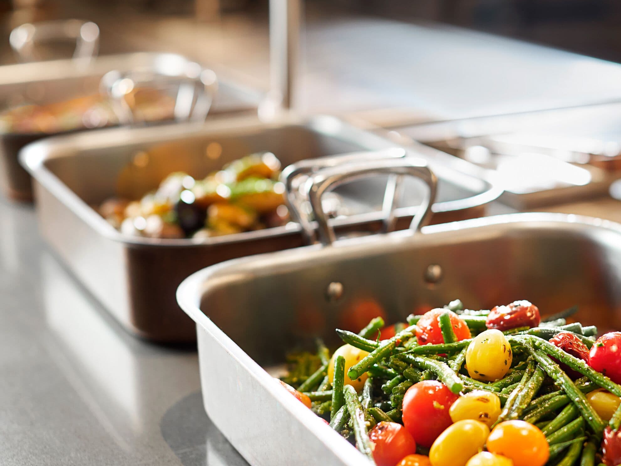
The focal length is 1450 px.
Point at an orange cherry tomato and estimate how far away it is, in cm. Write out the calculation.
Position in the image: (519, 445)
Edge pixels: (492, 430), (547, 460)
Span in the image = √((547 - 492)² + (460 - 430)²) = 63 px
Actual span ≈ 2.9 cm
Distance from the camera = focal length × actual span / span in the image = 1450 × 2.9 / 63 = 66.7 cm
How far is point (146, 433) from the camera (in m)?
0.845
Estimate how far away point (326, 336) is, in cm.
93.9
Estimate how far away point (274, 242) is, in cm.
96.9
